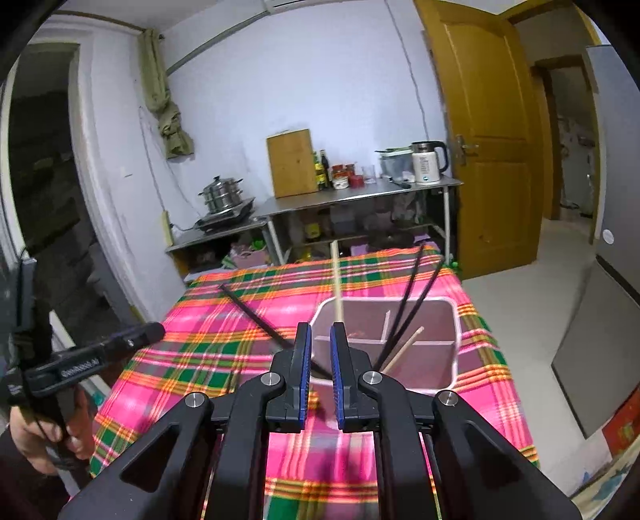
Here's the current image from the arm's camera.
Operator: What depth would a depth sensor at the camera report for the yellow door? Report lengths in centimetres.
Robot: About 103.9 cm
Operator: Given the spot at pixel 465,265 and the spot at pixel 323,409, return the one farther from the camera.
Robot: The spot at pixel 465,265
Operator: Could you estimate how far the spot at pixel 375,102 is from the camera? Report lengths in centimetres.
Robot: About 133.9 cm
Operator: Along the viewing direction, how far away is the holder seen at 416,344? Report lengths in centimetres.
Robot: About 21.4 cm
